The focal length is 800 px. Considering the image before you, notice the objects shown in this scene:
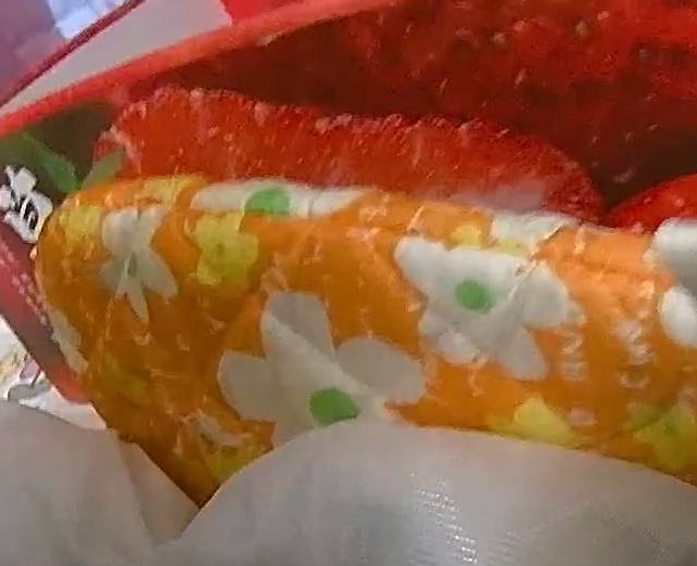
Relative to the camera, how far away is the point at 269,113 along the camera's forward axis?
204mm

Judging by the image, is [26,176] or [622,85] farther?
[26,176]

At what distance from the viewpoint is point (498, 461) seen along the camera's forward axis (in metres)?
0.130

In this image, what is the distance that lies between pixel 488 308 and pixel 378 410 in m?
0.036

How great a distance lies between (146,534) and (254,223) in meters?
0.083

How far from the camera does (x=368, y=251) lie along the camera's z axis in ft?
0.498

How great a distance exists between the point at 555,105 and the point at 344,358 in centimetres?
7.2

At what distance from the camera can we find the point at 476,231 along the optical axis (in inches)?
5.61

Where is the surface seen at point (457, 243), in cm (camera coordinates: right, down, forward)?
(1.9, -0.7, 14.2)

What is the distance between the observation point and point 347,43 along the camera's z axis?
18.4cm

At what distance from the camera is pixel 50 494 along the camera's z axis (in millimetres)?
192

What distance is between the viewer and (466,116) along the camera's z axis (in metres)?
0.184

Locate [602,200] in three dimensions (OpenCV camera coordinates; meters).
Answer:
(0.059, -0.021, 0.184)

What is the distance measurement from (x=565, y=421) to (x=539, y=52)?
82 mm

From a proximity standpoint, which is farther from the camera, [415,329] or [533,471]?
[415,329]

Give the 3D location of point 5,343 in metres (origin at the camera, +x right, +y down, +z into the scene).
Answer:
(-0.195, 0.026, 0.432)

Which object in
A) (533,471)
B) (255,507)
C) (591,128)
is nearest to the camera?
(533,471)

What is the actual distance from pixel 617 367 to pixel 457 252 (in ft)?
0.113

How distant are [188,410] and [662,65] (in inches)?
5.40

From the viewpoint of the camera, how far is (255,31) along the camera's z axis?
7.52 inches

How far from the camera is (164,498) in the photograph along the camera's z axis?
0.205 meters

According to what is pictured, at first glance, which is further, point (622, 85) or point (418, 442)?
point (622, 85)

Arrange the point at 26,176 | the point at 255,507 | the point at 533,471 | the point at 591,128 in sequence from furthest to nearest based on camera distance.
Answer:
1. the point at 26,176
2. the point at 591,128
3. the point at 255,507
4. the point at 533,471
